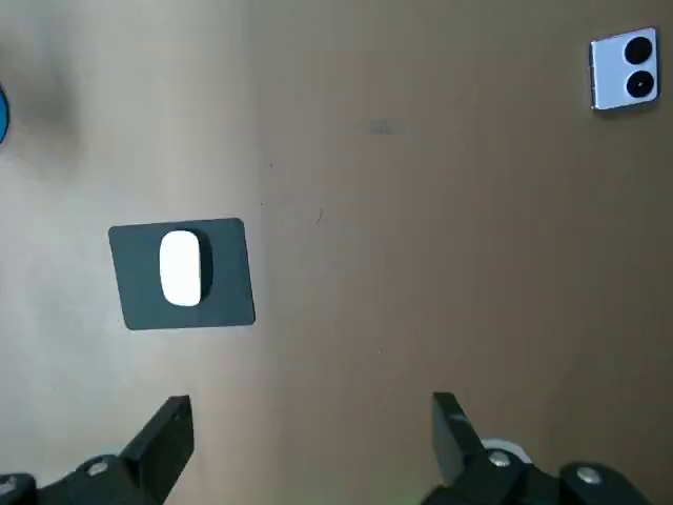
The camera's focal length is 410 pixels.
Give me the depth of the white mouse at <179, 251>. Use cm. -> 58.3 cm
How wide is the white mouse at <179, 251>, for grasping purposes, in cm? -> 6.1 cm
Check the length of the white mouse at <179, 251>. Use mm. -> 110 mm
